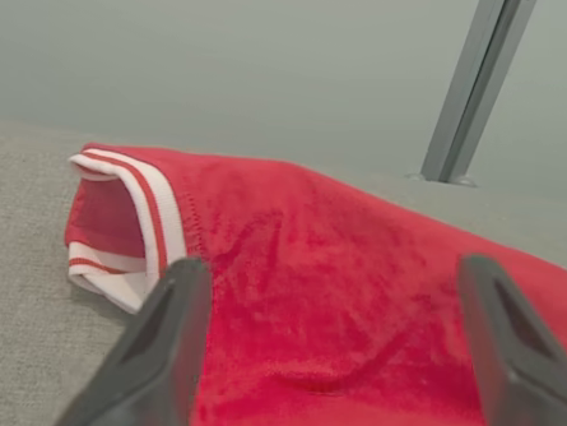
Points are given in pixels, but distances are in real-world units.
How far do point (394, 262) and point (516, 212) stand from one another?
0.218 m

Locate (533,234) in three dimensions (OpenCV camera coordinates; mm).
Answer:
(161, 14, 394)

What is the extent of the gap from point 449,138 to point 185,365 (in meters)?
0.691

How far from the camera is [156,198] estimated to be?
231mm

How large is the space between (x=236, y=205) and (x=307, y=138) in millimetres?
486

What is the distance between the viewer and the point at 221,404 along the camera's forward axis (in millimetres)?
215

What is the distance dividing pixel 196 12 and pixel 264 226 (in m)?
0.445

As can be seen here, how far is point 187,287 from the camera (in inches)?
3.87

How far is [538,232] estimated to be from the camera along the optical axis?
15.77 inches

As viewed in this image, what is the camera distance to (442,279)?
234 mm

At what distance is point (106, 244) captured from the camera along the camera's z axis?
0.852ft

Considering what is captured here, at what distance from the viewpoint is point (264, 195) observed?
0.249 m

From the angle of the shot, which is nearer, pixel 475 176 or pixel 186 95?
pixel 186 95

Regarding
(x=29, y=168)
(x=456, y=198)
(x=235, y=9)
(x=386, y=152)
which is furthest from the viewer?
(x=386, y=152)

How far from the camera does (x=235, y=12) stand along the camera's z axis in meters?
0.636

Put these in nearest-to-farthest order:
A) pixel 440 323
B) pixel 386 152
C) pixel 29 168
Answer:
pixel 440 323, pixel 29 168, pixel 386 152

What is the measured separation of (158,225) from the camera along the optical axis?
0.230 meters

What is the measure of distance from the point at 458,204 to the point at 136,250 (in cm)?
23.4

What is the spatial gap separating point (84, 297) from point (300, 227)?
0.091m

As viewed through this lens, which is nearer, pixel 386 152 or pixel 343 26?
pixel 343 26

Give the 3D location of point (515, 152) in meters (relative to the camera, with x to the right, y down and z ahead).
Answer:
(0.293, -0.076, 0.771)

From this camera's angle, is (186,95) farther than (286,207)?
Yes

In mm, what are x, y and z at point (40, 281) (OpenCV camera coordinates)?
(-98, 28, 266)
